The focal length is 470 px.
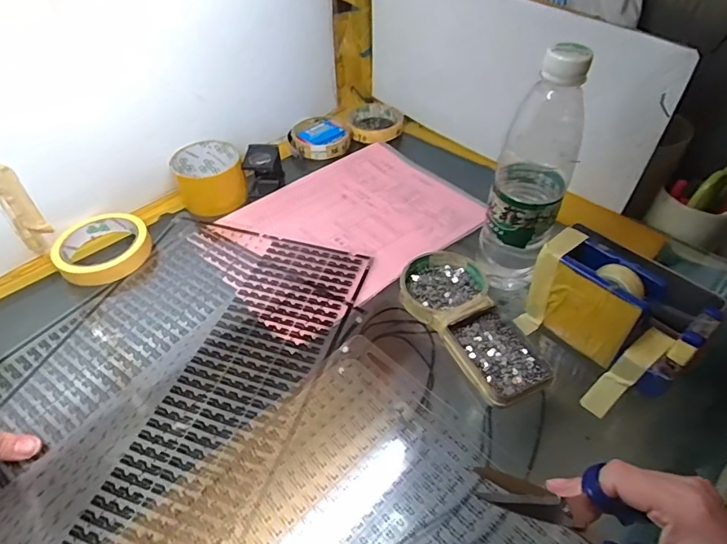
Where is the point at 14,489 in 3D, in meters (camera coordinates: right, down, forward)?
(-0.250, 0.155, 0.335)

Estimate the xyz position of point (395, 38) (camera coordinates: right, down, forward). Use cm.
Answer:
(4.3, -30.9, 62.0)

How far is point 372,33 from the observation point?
646mm

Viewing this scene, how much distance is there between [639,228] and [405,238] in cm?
25.8

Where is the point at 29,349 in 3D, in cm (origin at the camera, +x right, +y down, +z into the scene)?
(-29.9, 7.0, 41.9)

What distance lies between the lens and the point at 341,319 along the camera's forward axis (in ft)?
1.438

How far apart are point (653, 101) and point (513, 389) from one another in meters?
0.295

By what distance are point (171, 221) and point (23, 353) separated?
0.197 metres

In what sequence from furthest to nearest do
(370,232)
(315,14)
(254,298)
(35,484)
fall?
1. (315,14)
2. (370,232)
3. (254,298)
4. (35,484)

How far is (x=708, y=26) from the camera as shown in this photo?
1.485ft

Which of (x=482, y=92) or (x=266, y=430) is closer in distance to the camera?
(x=266, y=430)

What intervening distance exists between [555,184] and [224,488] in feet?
1.196

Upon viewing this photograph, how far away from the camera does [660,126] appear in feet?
1.443

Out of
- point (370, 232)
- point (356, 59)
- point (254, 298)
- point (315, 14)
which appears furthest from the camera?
point (356, 59)

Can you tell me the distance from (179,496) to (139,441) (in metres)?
0.057

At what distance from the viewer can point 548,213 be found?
1.269 feet

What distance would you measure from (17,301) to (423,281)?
1.370 feet

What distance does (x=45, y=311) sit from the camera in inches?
19.64

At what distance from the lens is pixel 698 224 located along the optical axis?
497mm

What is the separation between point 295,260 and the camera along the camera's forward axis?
1.611 ft

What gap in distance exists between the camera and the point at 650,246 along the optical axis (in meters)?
0.501

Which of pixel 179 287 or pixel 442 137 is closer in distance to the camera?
pixel 179 287

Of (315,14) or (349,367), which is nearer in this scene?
(349,367)
